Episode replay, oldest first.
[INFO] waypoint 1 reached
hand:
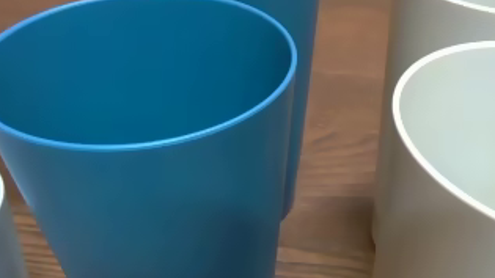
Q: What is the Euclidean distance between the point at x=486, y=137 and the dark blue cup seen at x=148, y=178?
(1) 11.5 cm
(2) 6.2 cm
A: 1
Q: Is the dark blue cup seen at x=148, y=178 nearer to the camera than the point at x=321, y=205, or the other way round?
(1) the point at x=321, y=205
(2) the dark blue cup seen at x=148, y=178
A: 2
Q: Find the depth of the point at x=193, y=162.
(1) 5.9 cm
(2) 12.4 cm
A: 2
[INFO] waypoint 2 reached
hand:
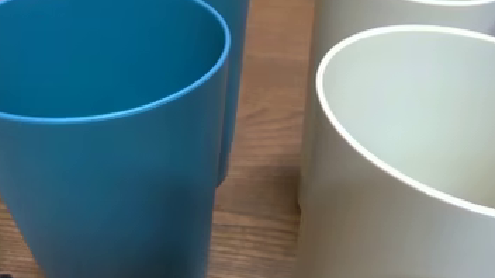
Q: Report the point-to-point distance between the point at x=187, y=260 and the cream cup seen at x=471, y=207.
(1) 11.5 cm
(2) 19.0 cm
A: 1
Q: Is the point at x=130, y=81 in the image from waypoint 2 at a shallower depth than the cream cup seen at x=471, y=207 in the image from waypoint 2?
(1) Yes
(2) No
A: 2
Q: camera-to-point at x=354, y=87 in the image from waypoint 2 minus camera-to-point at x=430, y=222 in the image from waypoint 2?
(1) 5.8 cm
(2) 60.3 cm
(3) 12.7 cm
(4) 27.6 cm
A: 1
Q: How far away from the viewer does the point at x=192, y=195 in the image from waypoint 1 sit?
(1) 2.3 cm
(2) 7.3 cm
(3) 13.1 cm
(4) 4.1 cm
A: 3
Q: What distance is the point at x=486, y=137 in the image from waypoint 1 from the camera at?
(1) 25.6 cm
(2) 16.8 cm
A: 2
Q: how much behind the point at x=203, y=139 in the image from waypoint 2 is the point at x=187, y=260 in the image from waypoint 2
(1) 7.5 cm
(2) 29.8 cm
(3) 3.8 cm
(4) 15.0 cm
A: 3
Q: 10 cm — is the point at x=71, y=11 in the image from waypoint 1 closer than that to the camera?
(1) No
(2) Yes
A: 1
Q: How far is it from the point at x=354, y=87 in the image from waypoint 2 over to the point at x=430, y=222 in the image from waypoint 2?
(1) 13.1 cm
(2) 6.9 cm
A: 2
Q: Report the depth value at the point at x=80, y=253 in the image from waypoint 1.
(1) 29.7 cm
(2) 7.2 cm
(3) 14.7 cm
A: 3
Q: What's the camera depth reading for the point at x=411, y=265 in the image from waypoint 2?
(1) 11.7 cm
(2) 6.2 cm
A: 1
